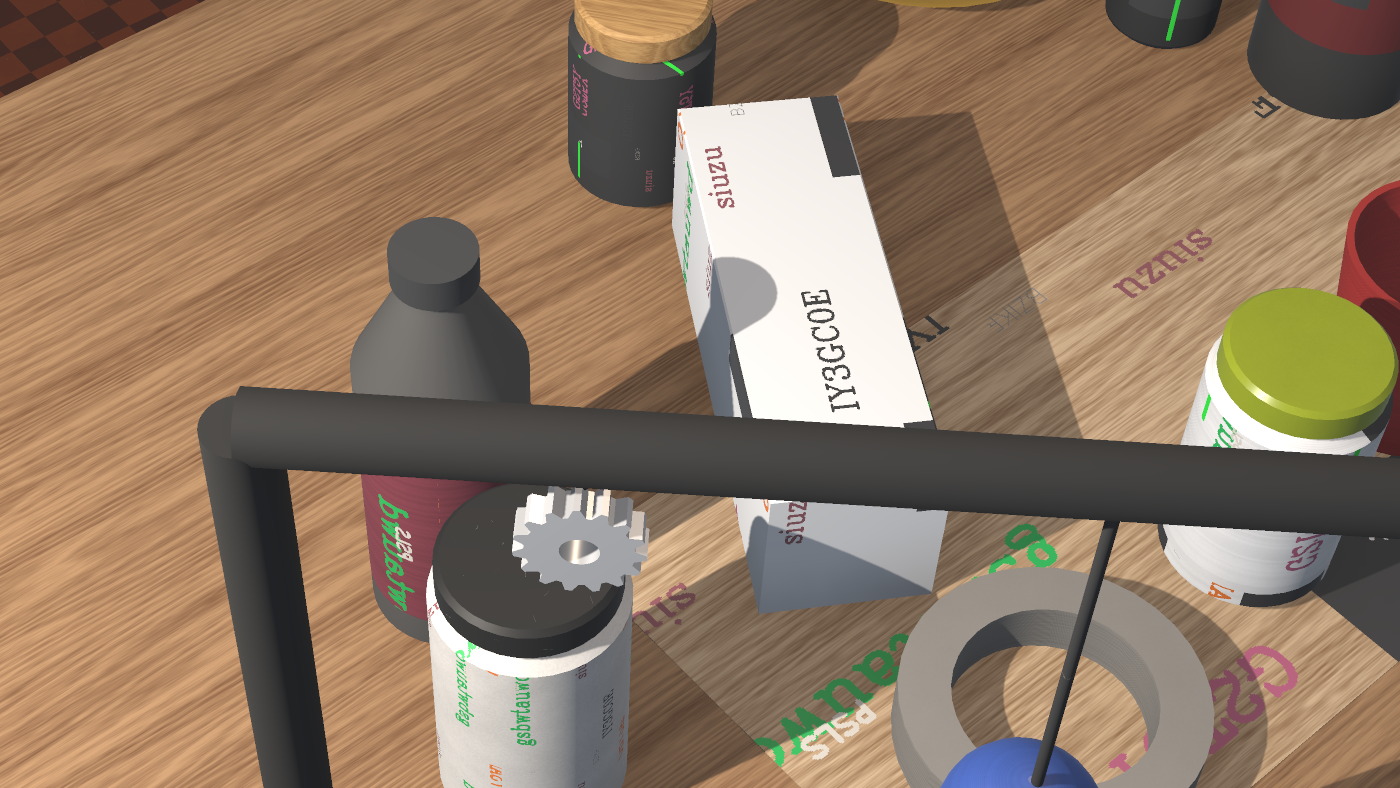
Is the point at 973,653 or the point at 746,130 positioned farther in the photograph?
the point at 746,130

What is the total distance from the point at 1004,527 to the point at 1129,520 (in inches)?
18.40

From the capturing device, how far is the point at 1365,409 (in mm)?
847

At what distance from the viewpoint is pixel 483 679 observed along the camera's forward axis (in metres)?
0.774

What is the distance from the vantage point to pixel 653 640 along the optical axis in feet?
2.993

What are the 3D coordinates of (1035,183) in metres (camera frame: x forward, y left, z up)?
(1.078, -0.150, 0.094)

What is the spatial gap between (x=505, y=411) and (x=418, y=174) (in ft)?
1.950

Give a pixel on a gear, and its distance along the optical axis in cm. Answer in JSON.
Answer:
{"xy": [580, 537], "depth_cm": 50.2}

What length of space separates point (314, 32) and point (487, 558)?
0.427m

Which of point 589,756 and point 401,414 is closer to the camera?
point 401,414

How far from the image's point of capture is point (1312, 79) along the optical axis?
43.27 inches

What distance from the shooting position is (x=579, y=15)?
0.991 m

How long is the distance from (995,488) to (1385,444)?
0.543 meters

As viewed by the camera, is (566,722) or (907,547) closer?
(566,722)

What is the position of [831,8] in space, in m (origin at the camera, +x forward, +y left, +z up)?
(1.147, -0.062, 0.183)

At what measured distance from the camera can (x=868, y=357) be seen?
35.96 inches

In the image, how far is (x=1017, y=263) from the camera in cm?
104.5

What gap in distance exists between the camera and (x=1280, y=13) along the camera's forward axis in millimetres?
1093
